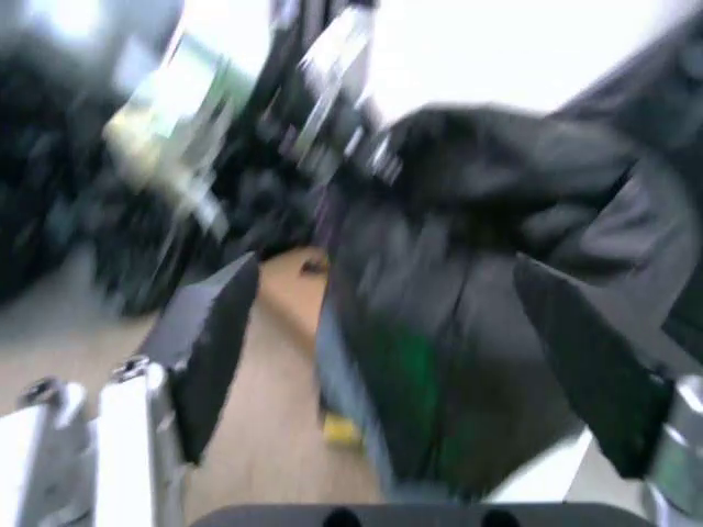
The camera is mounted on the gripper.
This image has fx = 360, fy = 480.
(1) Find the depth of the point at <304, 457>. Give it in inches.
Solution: 24 in.
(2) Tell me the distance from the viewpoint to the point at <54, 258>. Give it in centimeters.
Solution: 78 cm.
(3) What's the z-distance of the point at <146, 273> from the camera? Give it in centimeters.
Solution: 77 cm.
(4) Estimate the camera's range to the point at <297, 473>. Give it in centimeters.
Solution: 59 cm.
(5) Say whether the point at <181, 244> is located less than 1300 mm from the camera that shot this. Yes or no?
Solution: Yes.
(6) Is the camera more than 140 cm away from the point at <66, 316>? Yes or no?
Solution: No.
